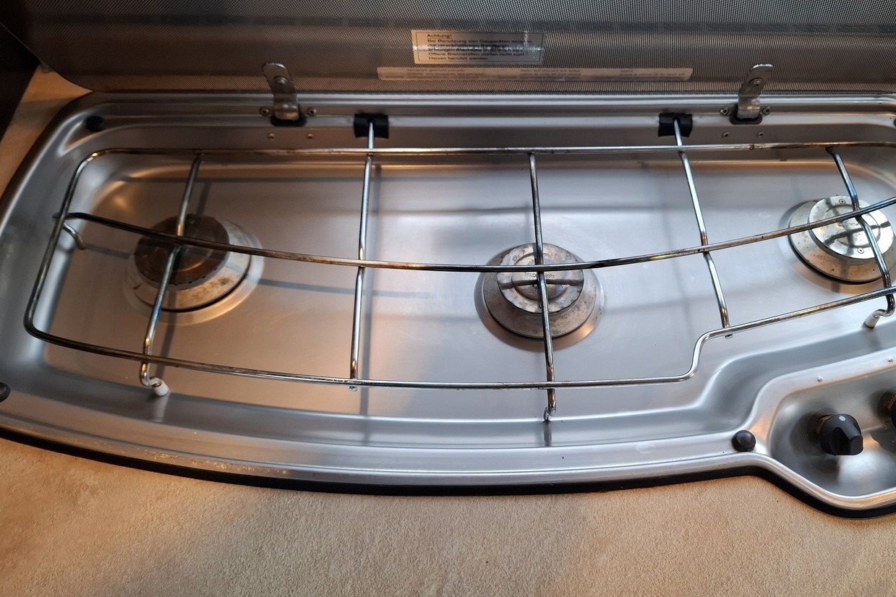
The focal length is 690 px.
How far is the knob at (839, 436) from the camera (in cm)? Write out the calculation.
Edge pixels: (815, 433), (861, 433)
True size ≈ 3.2 cm
Size in pixels = 861 − 815 = 46 px
Depth = focal length × true size ÷ size in pixels = 690 × 3.2 ÷ 46 = 48.0 cm
